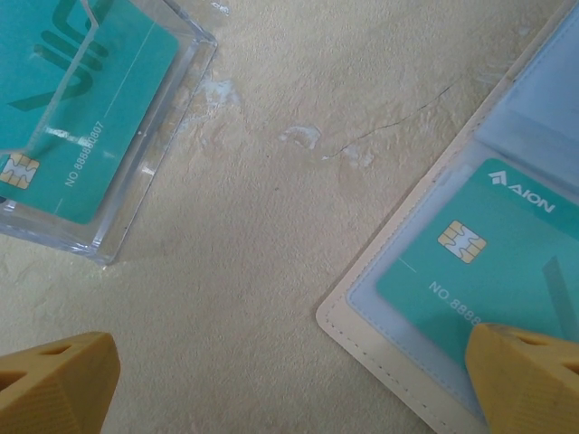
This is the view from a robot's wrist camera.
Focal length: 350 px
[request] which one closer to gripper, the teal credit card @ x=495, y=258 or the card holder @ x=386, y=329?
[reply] The card holder.
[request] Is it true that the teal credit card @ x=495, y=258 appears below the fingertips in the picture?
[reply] No.
